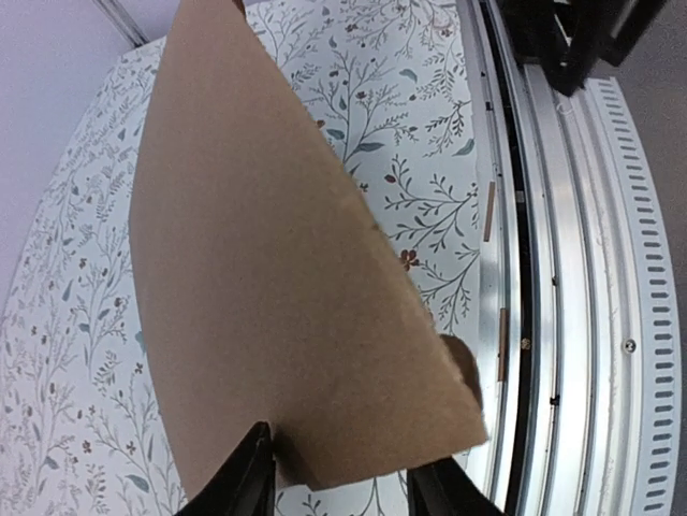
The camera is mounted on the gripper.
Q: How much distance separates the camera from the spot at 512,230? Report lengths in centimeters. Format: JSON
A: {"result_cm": 29.0}
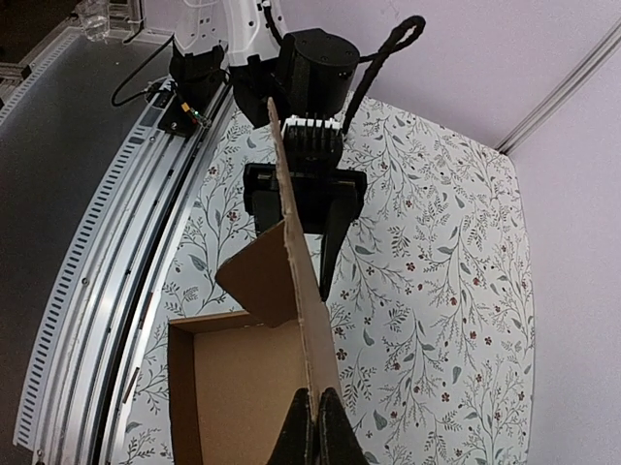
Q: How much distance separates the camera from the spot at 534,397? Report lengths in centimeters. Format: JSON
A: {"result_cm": 50.1}
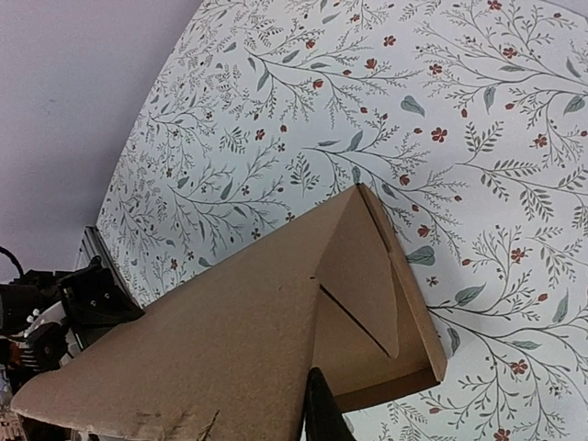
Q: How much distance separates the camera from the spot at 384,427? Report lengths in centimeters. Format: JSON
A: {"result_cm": 27.4}
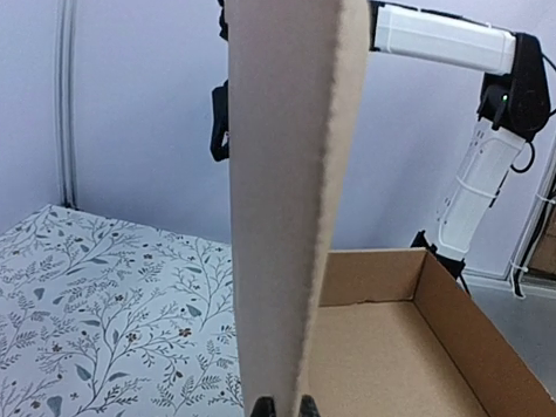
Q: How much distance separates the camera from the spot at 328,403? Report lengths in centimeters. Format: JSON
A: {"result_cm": 25.9}
